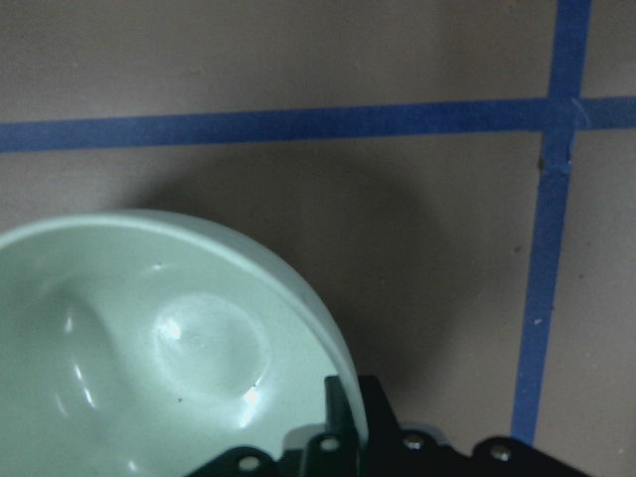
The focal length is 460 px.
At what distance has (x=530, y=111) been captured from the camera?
0.15 metres

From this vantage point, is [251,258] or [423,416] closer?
[251,258]

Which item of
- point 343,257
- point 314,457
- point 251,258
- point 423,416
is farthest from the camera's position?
point 423,416

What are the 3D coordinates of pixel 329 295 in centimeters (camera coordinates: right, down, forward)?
(0.3, 2.1, 17.1)

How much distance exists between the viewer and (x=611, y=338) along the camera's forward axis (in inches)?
6.73

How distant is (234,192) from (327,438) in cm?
8.7

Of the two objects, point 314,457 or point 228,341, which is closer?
point 314,457

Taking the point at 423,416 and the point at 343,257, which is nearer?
the point at 343,257

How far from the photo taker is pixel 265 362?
17.7 cm

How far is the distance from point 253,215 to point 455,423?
0.385 ft

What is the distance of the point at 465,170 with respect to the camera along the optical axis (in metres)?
0.15

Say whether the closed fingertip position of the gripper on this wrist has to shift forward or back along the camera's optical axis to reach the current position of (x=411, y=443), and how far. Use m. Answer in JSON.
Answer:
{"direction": "back", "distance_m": 0.049}

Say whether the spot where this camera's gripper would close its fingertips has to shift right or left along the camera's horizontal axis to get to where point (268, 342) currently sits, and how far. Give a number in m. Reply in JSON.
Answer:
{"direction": "left", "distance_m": 0.031}

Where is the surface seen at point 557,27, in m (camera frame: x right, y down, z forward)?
(0.072, -0.064, 0.138)

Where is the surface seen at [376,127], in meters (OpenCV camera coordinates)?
(0.018, -0.036, 0.152)

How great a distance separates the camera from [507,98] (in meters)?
0.15

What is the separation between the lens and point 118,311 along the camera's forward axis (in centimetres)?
17.3

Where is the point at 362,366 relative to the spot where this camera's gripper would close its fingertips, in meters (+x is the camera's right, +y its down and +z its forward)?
(0.005, -0.008, 0.021)

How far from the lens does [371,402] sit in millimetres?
136

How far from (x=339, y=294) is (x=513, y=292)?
63 mm

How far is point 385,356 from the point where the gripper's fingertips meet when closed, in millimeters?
26

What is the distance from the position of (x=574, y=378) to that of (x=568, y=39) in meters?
0.12

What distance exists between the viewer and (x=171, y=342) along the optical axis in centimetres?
17.9

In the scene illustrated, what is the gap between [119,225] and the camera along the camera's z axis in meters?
0.14

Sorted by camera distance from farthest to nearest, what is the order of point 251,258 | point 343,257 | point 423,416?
1. point 423,416
2. point 343,257
3. point 251,258

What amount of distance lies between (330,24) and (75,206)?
0.360 ft

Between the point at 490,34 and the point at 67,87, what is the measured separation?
137mm
